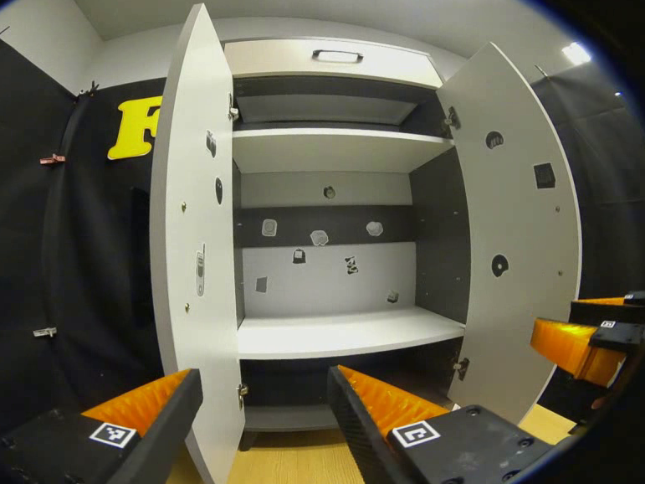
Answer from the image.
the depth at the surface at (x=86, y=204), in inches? 26.9 in
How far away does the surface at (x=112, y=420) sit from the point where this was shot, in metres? 0.060 m
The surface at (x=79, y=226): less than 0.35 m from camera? no
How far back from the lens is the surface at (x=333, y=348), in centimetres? 45.2 cm
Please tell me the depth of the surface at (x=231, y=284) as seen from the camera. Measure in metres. 0.409 m
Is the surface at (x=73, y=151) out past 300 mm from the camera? yes
